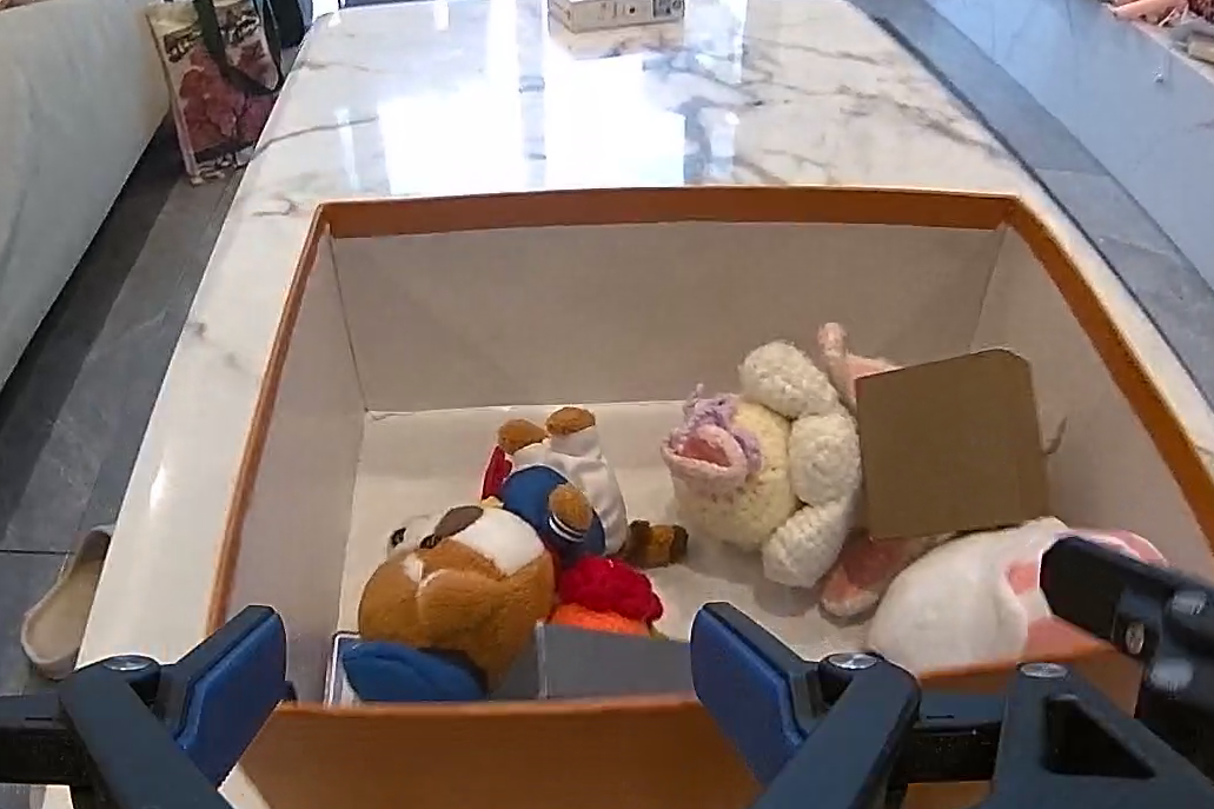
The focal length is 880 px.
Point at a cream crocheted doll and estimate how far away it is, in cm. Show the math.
Location: (767, 462)
Opposite edges: (722, 541), (827, 380)
Size in pixels = sqrt((827 - 722)^2 + (541 - 380)^2) = 192 px
Actual size: about 6.9 cm
Distance = focal length * actual size / size in pixels = 880 * 6.9 / 192 = 31.6 cm
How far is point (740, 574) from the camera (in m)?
0.321
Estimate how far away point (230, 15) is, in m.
1.296
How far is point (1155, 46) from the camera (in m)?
1.141
